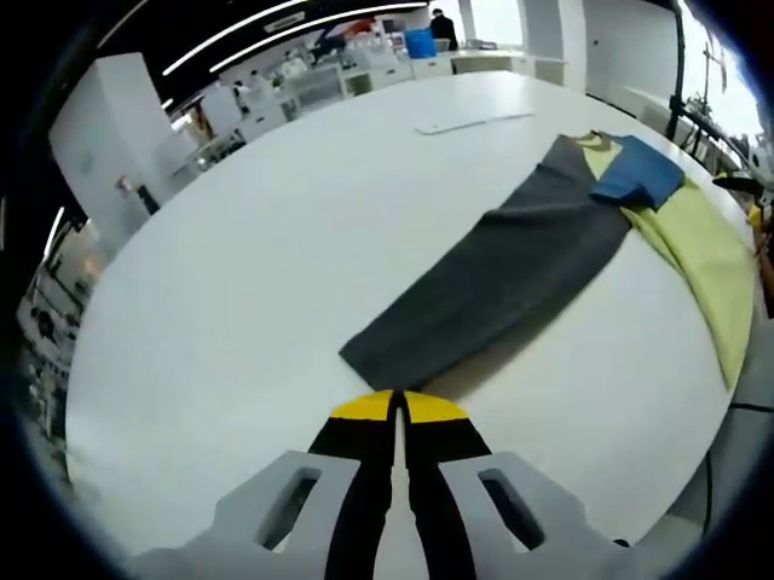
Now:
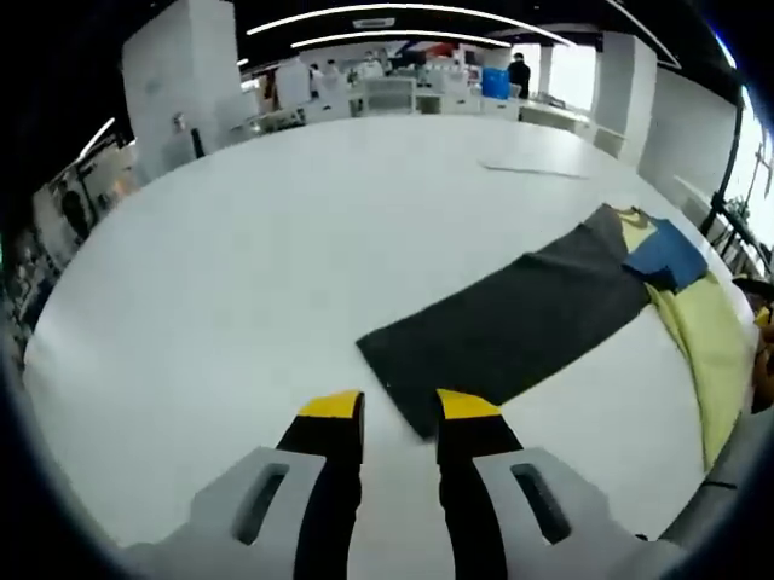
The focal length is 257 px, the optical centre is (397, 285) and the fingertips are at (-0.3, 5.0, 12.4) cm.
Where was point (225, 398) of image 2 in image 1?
[243, 439]
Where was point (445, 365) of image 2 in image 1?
[429, 348]
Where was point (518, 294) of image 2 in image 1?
[488, 259]
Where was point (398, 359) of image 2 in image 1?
[382, 357]
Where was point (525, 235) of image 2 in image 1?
[482, 193]
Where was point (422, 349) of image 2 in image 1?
[403, 341]
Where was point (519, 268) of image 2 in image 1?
[485, 229]
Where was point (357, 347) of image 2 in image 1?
[341, 357]
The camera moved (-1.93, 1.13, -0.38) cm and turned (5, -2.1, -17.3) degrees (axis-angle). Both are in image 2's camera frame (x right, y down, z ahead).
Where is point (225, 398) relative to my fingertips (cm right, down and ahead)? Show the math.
Same point in image 1: (243, 439)
Lens distortion: too large to triangulate
Depth by eye: about 15.2 cm
Right of the camera: about -13.3 cm
Down from the camera: about 8.7 cm
From the fingertips = (right, down, depth) - fingertips = (-13.3, 8.7, 15.2) - (-0.3, 5.0, 12.4) = (-13.0, 3.7, 2.8) cm
Would the fingertips close on that exact spot? no
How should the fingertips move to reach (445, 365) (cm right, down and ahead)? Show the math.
Same point in image 1: (429, 348)
Lens distortion: small
Without the rotation = (429, 348) rotated by (-5, 2.1, 17.3) degrees = (415, 381)
Shift in x = 415 - 445 = -30 px
Pixels from centre = 415 - 397 = 18 px
Depth = (focal length * move right - pixels from centre * move ahead) / shift = (257 * (-1.93) - 18 * (-0.38)) / (-30) = (-496.01 - (-6.84)) / (-30) = -489.17 / (-30) = 16.3 cm
Right of the camera: about 3.2 cm
Down from the camera: about 5.3 cm
From the fingertips = (right, down, depth) - fingertips = (3.2, 5.3, 16.3) - (-0.3, 5.0, 12.4) = (3.5, 0.3, 3.9) cm
Would the fingertips close on that exact spot? no
